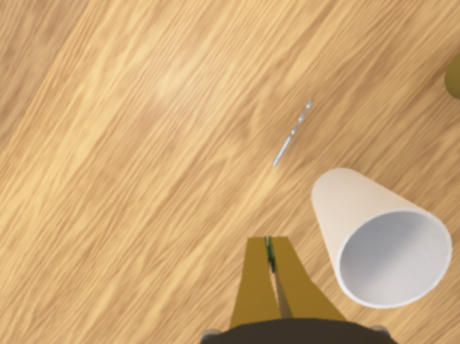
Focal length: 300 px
where's the cup from the tool tip, lateral vertical and depth
(A) right 0.122 metres, up 0.091 metres, forward 0.132 metres (B) left 0.122 metres, up 0.091 metres, forward 0.132 metres (C) right 0.122 metres, down 0.091 metres, forward 0.132 metres (D) left 0.122 metres, down 0.091 metres, forward 0.132 metres
(C) right 0.122 metres, down 0.091 metres, forward 0.132 metres
where's the surface at (216,323) from the tool tip, lateral vertical and depth
(A) right 0.040 metres, up 0.235 metres, forward 0.182 metres (B) left 0.040 metres, up 0.235 metres, forward 0.182 metres (C) right 0.040 metres, down 0.235 metres, forward 0.182 metres (D) left 0.040 metres, down 0.235 metres, forward 0.182 metres
(D) left 0.040 metres, down 0.235 metres, forward 0.182 metres
where's the drill bit from the tool tip, lateral vertical and depth
(A) left 0.041 metres, up 0.004 metres, forward 0.180 metres (B) right 0.041 metres, up 0.004 metres, forward 0.180 metres
(B) right 0.041 metres, up 0.004 metres, forward 0.180 metres
